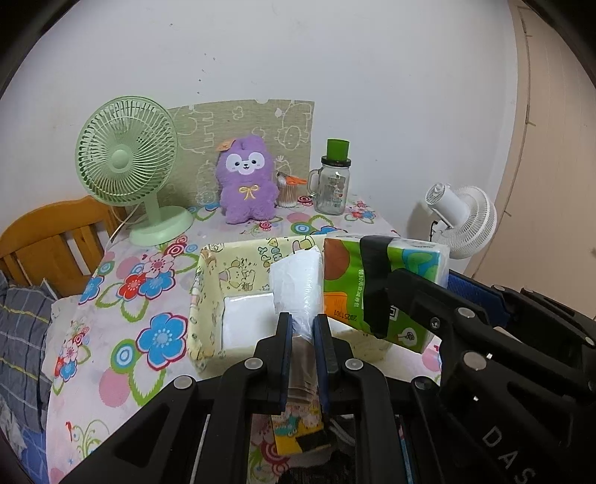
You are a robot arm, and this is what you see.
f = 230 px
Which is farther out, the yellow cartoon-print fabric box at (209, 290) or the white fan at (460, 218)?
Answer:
The white fan is the more distant one.
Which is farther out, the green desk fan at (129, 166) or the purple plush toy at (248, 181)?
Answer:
The purple plush toy is the more distant one.
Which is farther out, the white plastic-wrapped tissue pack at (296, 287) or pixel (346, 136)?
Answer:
Pixel (346, 136) is the more distant one.
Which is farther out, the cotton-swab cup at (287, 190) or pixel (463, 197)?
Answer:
Pixel (463, 197) is the more distant one.
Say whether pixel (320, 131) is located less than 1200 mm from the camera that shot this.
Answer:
Yes
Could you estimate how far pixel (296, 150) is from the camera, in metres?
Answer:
Approximately 0.579 m.
